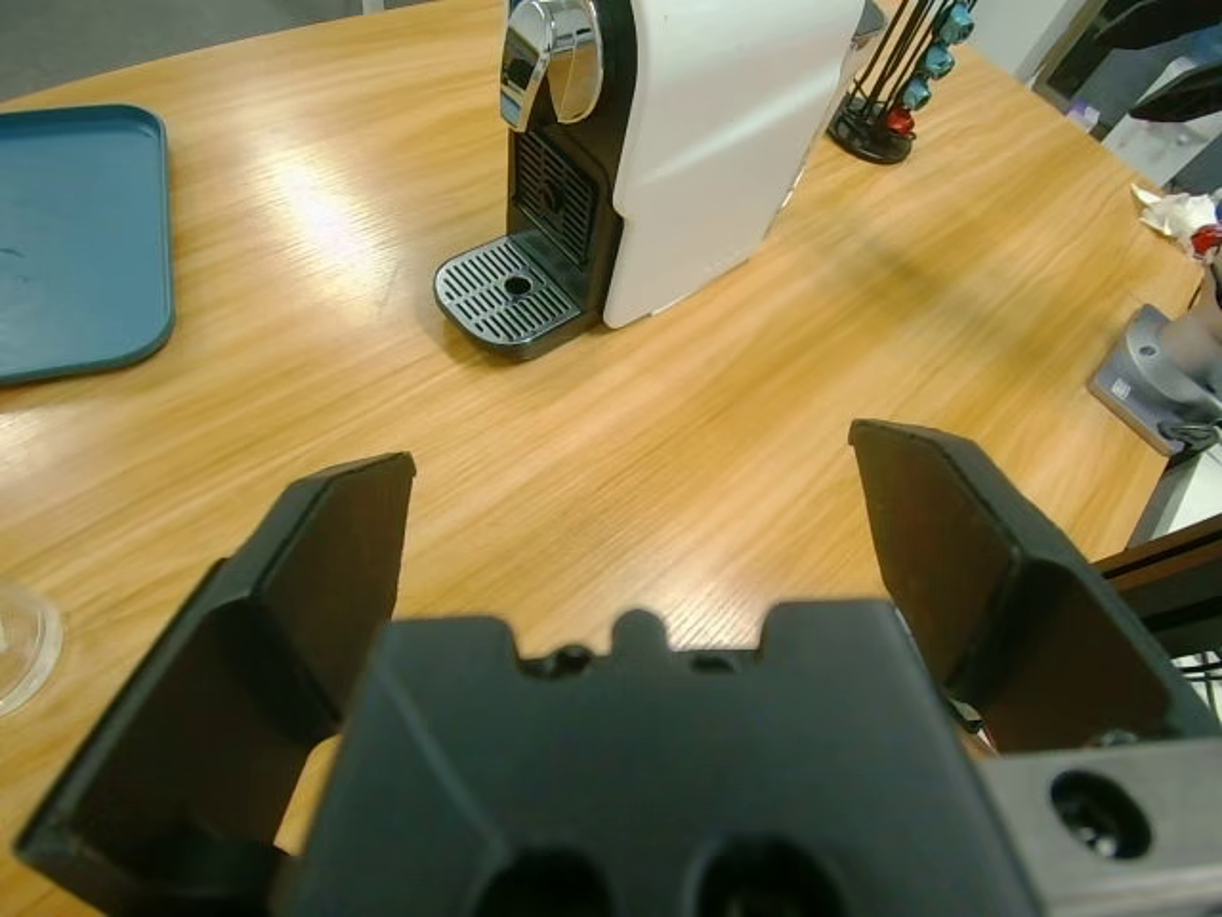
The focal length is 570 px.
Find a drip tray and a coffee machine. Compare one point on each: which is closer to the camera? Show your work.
Drip tray: pixel (493, 291), depth ≈ 38.1 cm
Coffee machine: pixel (663, 119), depth ≈ 28.1 cm
Compare the depths: 28.1 < 38.1
Answer: coffee machine
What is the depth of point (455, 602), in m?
0.311
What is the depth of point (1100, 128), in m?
2.059
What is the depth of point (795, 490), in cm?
39.6
